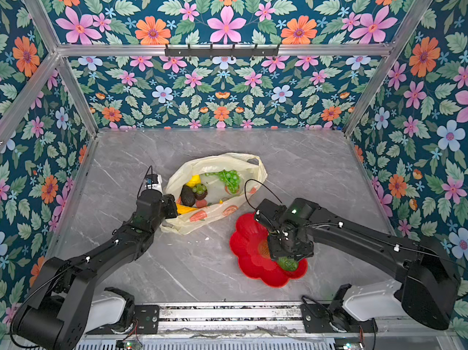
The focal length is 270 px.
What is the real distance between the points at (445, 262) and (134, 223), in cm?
63.9
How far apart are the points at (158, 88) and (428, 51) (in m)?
0.927
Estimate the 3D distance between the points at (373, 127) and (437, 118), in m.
0.297
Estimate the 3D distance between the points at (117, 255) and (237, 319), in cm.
43.2
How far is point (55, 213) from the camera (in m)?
0.980
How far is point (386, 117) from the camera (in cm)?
101.9
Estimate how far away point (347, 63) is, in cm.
101.1
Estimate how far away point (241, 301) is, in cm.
79.1
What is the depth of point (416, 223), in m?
0.879
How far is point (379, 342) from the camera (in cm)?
72.3
